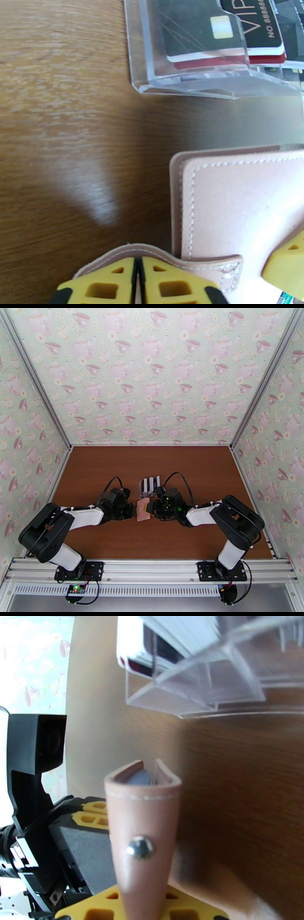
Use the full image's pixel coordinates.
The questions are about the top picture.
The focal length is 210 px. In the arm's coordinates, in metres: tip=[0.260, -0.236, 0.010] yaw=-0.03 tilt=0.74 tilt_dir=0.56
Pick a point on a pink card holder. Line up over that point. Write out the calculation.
Pink card holder: at (245, 199)
Going straight down, the gripper lands at: (138, 256)
Gap right in the picture ≈ 0.025 m
Gap up in the picture ≈ 0.033 m
Picture right, in the arm's axes = (cos(yaw), sin(yaw)) = (cos(-0.03), sin(-0.03)) = (1.000, -0.030)
Picture up, in the arm's axes = (-sin(yaw), cos(yaw)) = (0.030, 1.000)
Move = gap right · picture right + gap up · picture up = 0.025 · (1.000, -0.030) + 0.033 · (0.030, 1.000) = (0.026, 0.032) m
New position = tip + move = (0.260, -0.236) + (0.026, 0.032) = (0.286, -0.204) m
Distance to move = √(0.026² + 0.032²) = 0.041 m
Lined up before the move (within 0.02 m)? 0.041 ≥ 0.02, so no
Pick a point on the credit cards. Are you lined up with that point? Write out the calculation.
Credit cards: at (222, 30)
Going straight down, the gripper lands at: (138, 256)
Gap right in the picture ≈ 0.012 m
Gap up in the picture ≈ 0.098 m
Picture right, in the arm's axes = (cos(yaw), sin(yaw)) = (cos(-0.03), sin(-0.03)) = (1.000, -0.030)
Picture up, in the arm's axes = (-sin(yaw), cos(yaw)) = (0.030, 1.000)
Move = gap right · picture right + gap up · picture up = 0.012 · (1.000, -0.030) + 0.098 · (0.030, 1.000) = (0.015, 0.098) m
New position = tip + move = (0.260, -0.236) + (0.015, 0.098) = (0.275, -0.138) m
Distance to move = √(0.015² + 0.098²) = 0.099 m
Lined up (within 0.02 m)? 0.099 ≥ 0.02, so no
